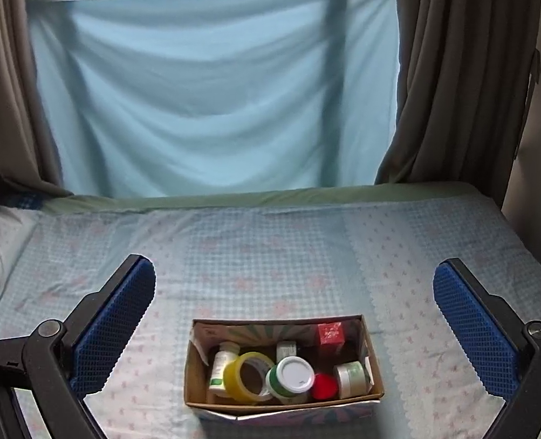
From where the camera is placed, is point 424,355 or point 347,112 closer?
point 424,355

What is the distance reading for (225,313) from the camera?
701 millimetres

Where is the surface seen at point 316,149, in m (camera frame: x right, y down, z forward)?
(0.164, -0.251, 1.168)

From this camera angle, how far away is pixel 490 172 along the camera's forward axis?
987 mm

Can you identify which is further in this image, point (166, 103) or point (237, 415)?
point (166, 103)

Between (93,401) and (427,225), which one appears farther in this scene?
(427,225)

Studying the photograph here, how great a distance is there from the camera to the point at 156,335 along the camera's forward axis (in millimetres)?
655

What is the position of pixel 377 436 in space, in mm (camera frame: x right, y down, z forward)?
(175, 395, 476)

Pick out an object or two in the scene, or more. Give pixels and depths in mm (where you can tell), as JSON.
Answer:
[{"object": "small open cardboard box", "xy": [193, 380], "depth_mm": 518}, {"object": "red carton", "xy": [331, 334], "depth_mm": 547}, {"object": "yellow tape roll", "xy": [245, 377]}, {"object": "bed", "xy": [296, 245], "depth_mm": 847}, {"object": "red cap", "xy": [324, 386], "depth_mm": 530}, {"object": "white-lidded green jar", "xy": [293, 377], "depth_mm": 513}]

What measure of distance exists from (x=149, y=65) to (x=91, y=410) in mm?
981

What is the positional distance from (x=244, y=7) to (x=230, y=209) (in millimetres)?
614

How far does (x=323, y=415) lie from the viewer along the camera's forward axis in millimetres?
483

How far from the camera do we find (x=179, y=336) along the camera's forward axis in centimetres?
65.5

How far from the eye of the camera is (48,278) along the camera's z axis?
75.0cm

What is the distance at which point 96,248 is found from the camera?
841 mm

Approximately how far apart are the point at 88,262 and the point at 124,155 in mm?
498

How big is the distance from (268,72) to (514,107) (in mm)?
825

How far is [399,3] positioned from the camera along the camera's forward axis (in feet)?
2.42
